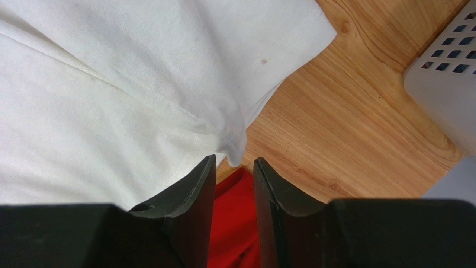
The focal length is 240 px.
Is the white cloth at 141,79 still farther away than 7 centimeters along the line the tool tip is pointing?
no
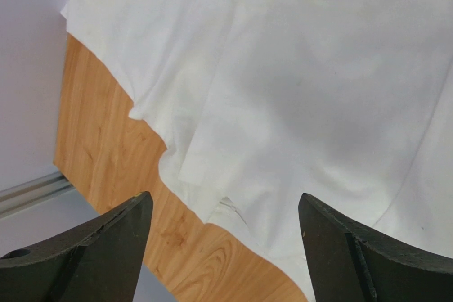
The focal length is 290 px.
Is the white cloth at 334,99 still farther away than 20 centimeters along the line the tool tip is pointing?
no
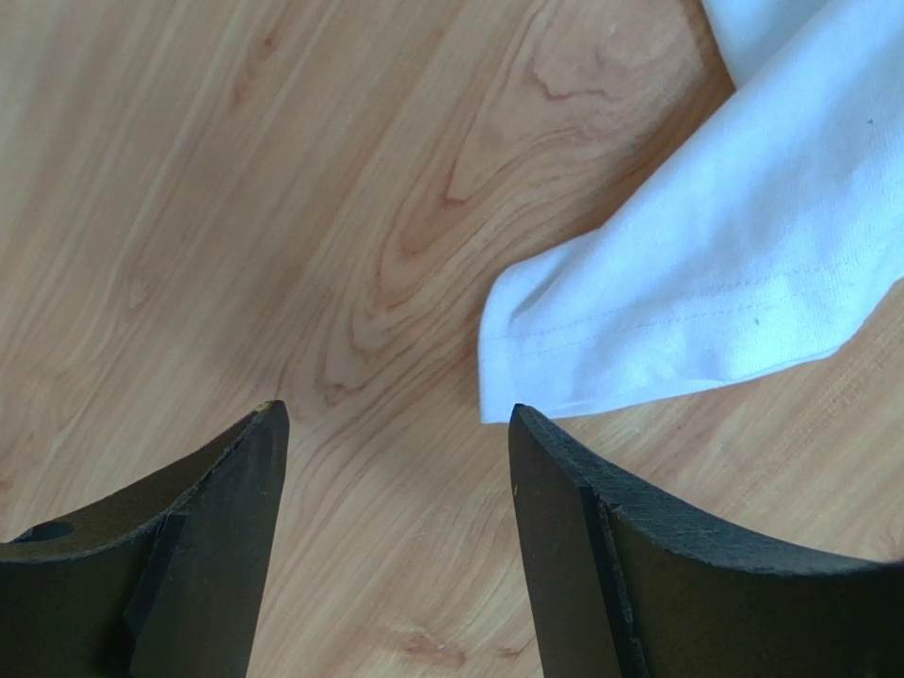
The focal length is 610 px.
Is the white cloth at 821,194 still farther away than 2.1 centimeters along the line the tool tip is pointing?
yes
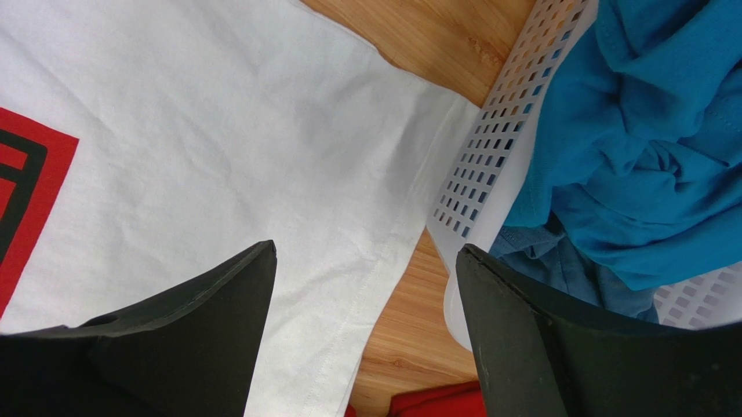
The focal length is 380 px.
Is the white basket at 697,303 still farther away than 3 centimeters along the line the tool tip is pointing?
yes
